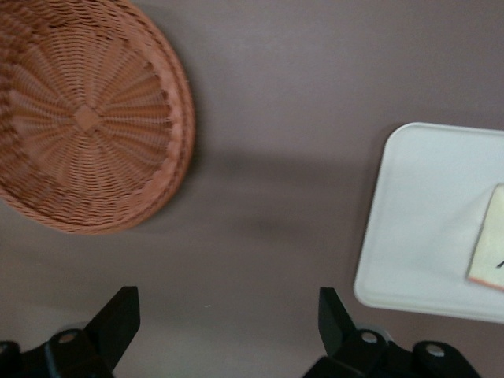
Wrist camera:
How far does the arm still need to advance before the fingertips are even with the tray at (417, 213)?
24.7 cm.
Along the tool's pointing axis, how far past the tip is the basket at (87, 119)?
25.5 cm.
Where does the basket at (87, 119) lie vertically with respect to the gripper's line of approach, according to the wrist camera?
10.8 cm up.
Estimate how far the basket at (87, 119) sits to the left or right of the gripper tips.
20.3 cm left.
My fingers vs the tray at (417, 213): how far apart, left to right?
23.5 cm right.
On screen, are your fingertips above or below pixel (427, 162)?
Below.
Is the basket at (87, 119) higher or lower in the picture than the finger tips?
Higher.
